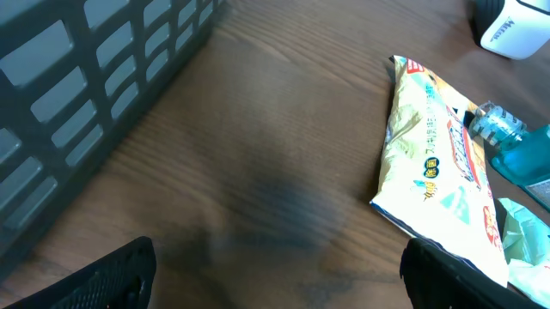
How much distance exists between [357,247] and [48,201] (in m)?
0.20

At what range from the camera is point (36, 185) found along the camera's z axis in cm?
12.7

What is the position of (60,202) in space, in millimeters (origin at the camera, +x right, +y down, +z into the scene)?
(-125, 28, 159)

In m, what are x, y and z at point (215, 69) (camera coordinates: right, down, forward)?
(-0.059, -0.082, 0.266)

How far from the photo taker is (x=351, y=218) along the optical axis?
0.23 meters

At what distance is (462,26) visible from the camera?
44.1cm

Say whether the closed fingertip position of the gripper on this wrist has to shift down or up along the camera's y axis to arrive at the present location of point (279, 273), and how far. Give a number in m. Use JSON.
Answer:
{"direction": "down", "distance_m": 0.048}

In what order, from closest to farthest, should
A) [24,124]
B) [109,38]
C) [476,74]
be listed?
1. [24,124]
2. [109,38]
3. [476,74]

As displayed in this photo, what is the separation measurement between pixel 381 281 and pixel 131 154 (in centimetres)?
20.8

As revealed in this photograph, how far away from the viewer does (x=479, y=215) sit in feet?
0.68

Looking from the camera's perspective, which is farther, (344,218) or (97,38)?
(344,218)

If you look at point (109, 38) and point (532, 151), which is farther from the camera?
point (532, 151)

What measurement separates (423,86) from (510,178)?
0.456ft

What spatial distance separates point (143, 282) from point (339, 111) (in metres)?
0.23

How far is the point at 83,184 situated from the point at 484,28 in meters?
0.54

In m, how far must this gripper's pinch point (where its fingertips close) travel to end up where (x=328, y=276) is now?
0.12

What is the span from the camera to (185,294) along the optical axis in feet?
0.56

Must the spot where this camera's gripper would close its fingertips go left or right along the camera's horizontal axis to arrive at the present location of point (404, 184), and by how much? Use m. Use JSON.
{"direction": "right", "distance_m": 0.095}

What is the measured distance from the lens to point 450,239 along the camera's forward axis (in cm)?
19.8

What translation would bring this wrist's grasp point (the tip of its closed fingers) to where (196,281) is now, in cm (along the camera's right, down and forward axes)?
(-5.0, 4.7, 8.1)

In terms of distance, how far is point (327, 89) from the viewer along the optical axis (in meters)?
0.29

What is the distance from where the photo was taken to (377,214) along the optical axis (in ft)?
0.77

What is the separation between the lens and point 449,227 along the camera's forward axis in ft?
0.65

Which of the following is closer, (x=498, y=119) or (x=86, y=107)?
(x=86, y=107)

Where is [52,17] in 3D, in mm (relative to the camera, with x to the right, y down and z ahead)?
(-75, -46, 92)

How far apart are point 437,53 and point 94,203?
433 mm

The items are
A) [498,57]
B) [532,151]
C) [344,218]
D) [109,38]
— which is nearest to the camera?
[109,38]
